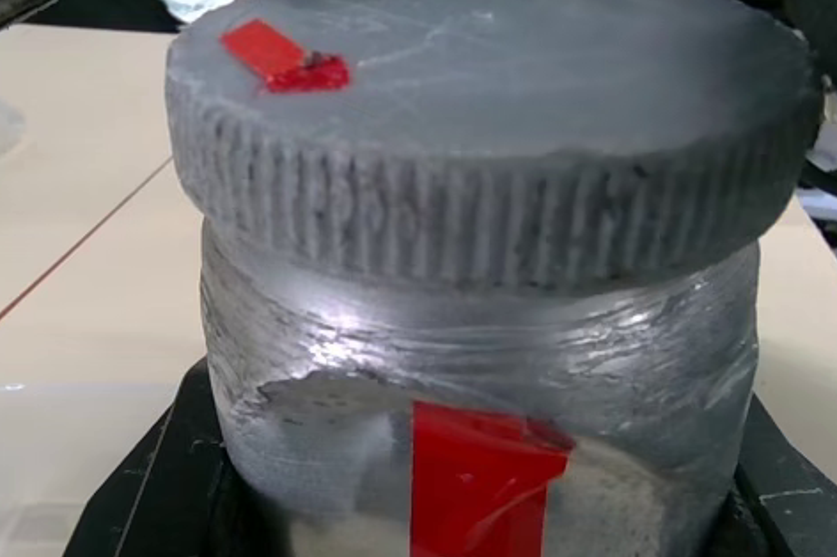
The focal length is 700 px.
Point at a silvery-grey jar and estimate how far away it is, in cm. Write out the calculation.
Position in the image: (483, 492)
Endpoints: (208, 344), (756, 344)
Span in pixels = 756 - 208 = 548 px
True span: about 4.8 cm
Depth = focal length * true span / span in pixels = 700 * 4.8 / 548 = 6.1 cm
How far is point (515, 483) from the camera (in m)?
0.055
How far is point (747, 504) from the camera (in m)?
0.062
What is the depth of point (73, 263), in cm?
31.9
